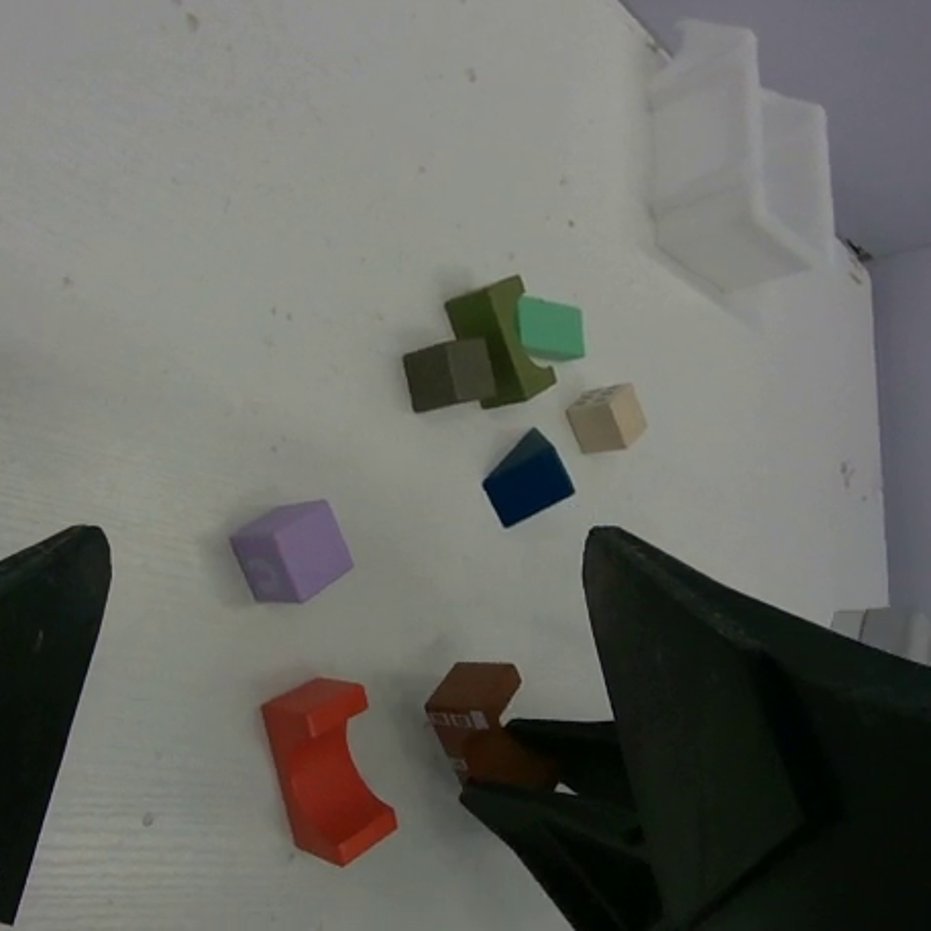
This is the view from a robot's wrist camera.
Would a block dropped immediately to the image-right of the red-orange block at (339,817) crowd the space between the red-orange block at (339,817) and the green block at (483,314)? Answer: yes
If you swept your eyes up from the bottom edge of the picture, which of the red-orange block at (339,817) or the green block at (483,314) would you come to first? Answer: the red-orange block
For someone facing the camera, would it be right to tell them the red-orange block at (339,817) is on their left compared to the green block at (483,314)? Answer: no
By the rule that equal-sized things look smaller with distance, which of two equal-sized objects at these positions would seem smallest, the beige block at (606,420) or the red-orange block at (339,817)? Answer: the beige block
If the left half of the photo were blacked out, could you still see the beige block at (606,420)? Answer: yes
